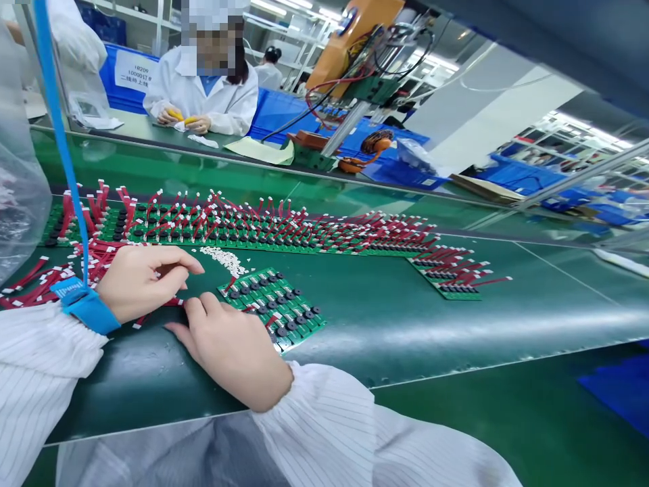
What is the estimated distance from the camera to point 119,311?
0.360 feet

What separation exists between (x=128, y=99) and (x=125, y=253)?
1.81m

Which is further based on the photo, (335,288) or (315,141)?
(315,141)

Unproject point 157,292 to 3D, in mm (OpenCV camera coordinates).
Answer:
(-116, 51, 127)

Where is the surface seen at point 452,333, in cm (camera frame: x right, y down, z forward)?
(16.9, 17.8, 44.3)

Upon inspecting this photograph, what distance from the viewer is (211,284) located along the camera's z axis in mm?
241

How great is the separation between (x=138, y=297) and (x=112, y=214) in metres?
0.23

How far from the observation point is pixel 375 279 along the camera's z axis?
1.483ft

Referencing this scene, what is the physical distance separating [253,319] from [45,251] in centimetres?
26.2

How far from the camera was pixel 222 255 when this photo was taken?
0.934ft

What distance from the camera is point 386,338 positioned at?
0.35 m

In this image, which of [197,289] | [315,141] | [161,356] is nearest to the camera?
[161,356]

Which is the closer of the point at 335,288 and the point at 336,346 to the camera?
the point at 336,346

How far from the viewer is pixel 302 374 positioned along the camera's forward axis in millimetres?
185

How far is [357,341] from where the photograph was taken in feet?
1.03

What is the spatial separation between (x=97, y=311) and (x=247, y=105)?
1115mm

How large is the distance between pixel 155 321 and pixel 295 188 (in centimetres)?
85.0

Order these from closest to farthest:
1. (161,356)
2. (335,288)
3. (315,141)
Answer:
(161,356) < (335,288) < (315,141)

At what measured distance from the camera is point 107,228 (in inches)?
7.86

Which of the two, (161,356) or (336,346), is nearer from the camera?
(161,356)

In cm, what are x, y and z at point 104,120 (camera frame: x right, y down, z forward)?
(-54.3, -44.8, 37.9)

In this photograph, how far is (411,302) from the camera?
0.46 meters

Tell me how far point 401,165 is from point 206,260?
122.9cm
